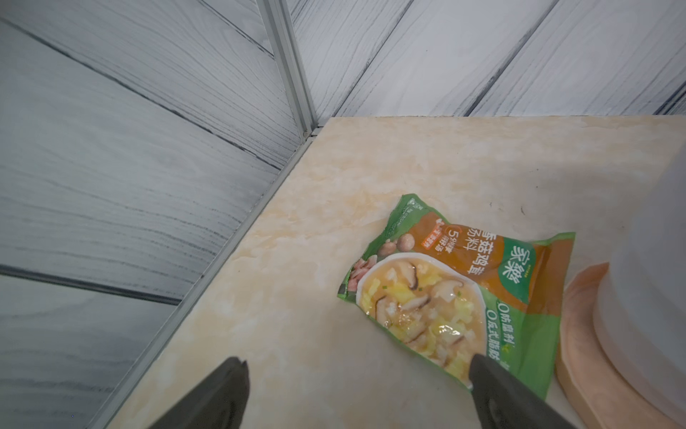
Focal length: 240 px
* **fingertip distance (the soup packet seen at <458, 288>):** 0.11 m.
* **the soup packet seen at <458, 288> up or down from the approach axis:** Down.
